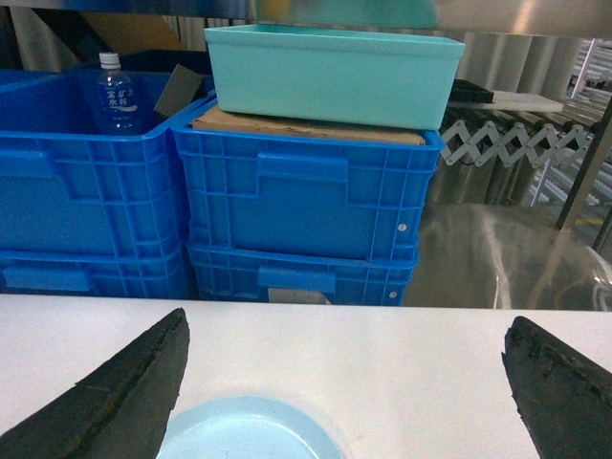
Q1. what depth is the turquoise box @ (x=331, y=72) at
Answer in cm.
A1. 46.1 cm

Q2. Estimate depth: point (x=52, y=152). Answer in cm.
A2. 40.5 cm

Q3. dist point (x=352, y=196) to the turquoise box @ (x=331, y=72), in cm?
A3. 15.3 cm

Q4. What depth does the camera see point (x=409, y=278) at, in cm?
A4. 51.8 cm

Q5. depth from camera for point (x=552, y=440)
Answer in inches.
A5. 3.3 in

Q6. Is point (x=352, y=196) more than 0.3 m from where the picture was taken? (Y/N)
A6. Y

